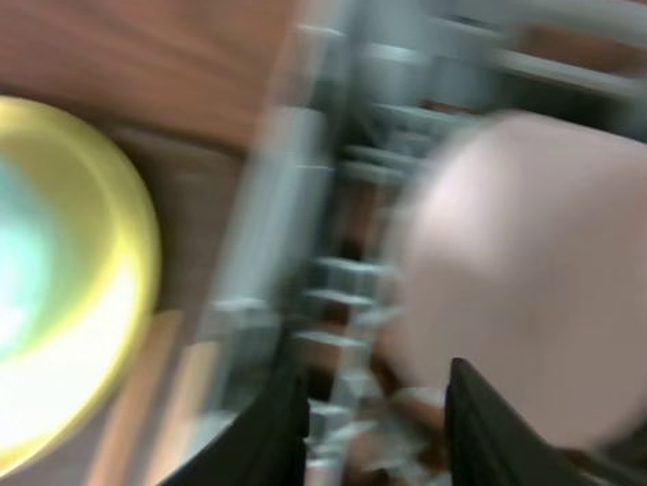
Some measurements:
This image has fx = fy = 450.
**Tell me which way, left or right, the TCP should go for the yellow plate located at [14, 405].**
left

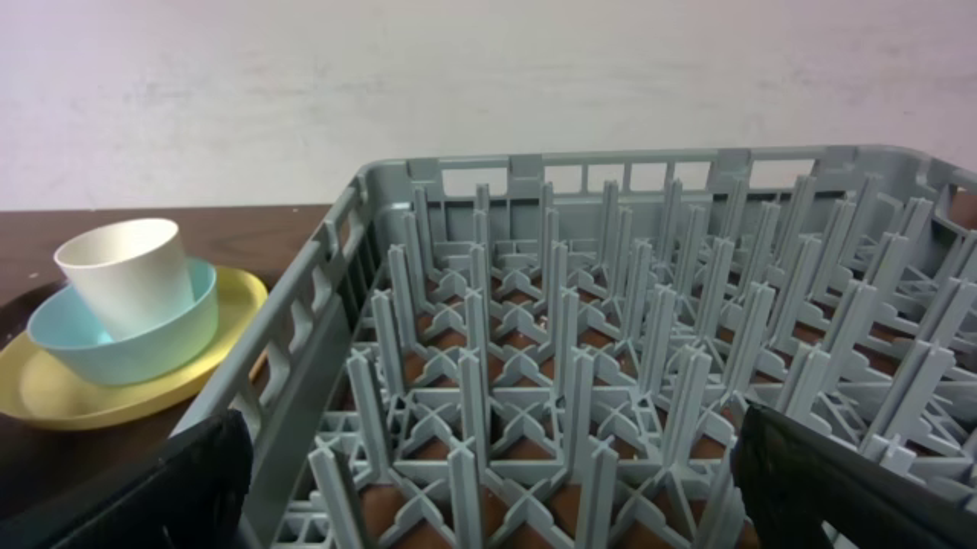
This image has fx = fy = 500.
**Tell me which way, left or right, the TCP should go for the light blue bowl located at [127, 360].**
left

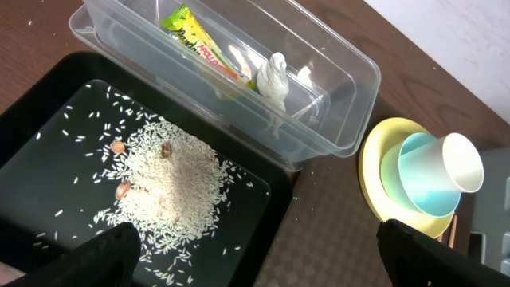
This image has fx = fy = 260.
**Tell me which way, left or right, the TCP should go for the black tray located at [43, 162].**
left

